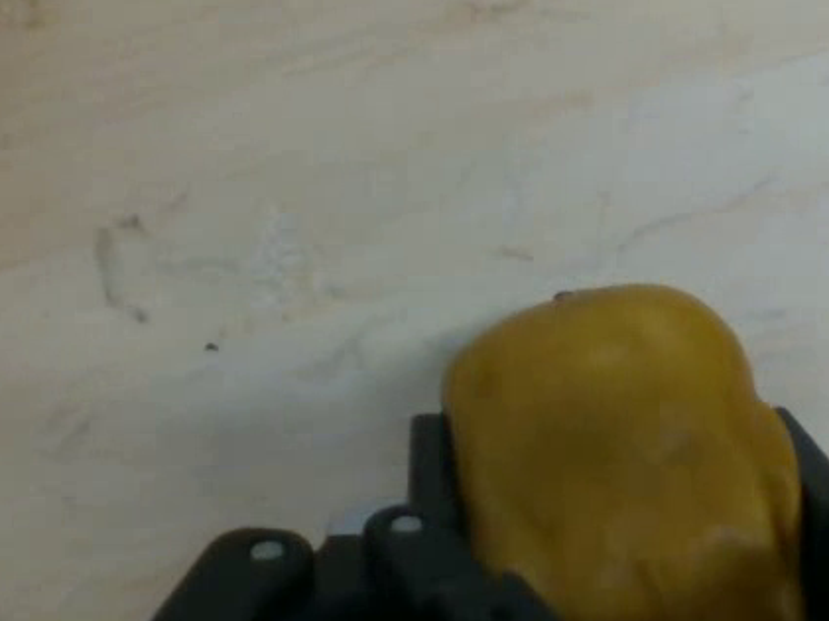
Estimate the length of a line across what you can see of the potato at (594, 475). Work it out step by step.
Real size ≈ 4.5 cm
Edges: (460, 484), (796, 463)
Size in pixels = √((796 - 460)² + (484 - 463)²) = 337 px
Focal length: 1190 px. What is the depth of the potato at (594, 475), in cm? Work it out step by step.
Depth = focal length × real size / size in pixels = 1190 × 4.5 / 337 = 15.9 cm
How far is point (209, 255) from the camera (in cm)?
22.3
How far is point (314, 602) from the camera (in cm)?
14.0
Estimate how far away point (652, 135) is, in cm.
21.2
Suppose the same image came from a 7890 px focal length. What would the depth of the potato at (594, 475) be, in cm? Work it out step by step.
Depth = focal length × real size / size in pixels = 7890 × 4.5 / 337 = 105.4 cm
